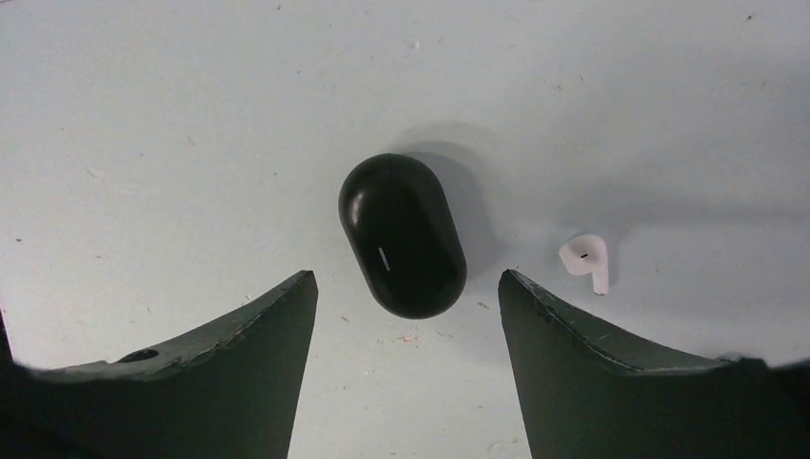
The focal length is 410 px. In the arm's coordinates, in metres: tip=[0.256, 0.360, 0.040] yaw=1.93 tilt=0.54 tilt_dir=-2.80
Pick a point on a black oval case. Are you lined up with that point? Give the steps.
Black oval case: at (394, 209)
Where the gripper would land: (406, 276)
Gap right in the picture ≈ -0.004 m
Gap up in the picture ≈ 0.025 m
Picture right, in the arm's axes = (cos(yaw), sin(yaw)) = (cos(1.93), sin(1.93)) = (-0.352, 0.936)
Picture up, in the arm's axes = (-sin(yaw), cos(yaw)) = (-0.936, -0.352)
Move = gap right × picture right + gap up × picture up = -0.004 × (-0.352, 0.936) + 0.025 × (-0.936, -0.352) = (-0.022, -0.013) m
Target = tip + move = (0.256, 0.360) + (-0.022, -0.013) = (0.234, 0.347) m
Distance to move = √((-0.022)² + (-0.013)²) = 0.026 m
Lined up (within 0.02 m)? 0.026 ≥ 0.02, so no
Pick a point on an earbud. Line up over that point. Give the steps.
Earbud: at (583, 252)
Where the gripper would land: (406, 276)
Gap right in the picture ≈ 0.070 m
Gap up in the picture ≈ 0.004 m
Picture right, in the arm's axes = (cos(yaw), sin(yaw)) = (cos(1.93), sin(1.93)) = (-0.352, 0.936)
Picture up, in the arm's axes = (-sin(yaw), cos(yaw)) = (-0.936, -0.352)
Move = gap right × picture right + gap up × picture up = 0.070 × (-0.352, 0.936) + 0.004 × (-0.936, -0.352) = (-0.028, 0.064) m
Target = tip + move = (0.256, 0.360) + (-0.028, 0.064) = (0.228, 0.424) m
Distance to move = √((-0.028)² + 0.064²) = 0.070 m
Lined up to begin with (within 0.02 m)? 0.070 ≥ 0.02, so no
